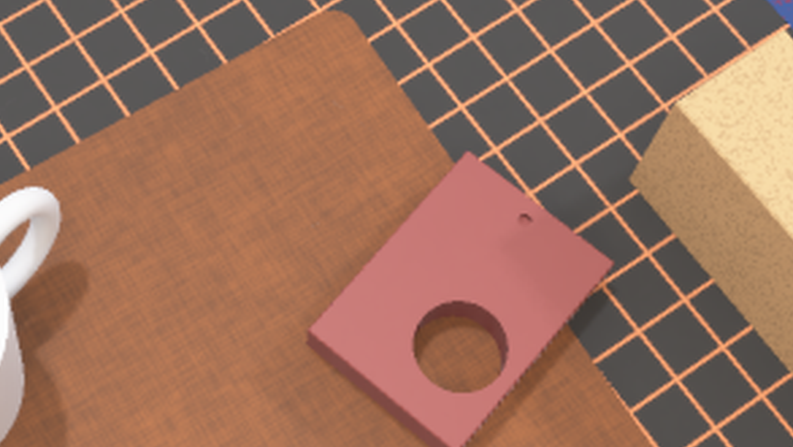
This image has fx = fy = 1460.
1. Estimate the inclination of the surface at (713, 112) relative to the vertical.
About 90 deg.
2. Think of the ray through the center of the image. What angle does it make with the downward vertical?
About 21 deg.
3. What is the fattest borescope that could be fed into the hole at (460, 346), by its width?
About 3.4 cm.
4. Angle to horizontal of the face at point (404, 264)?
About 0 deg.
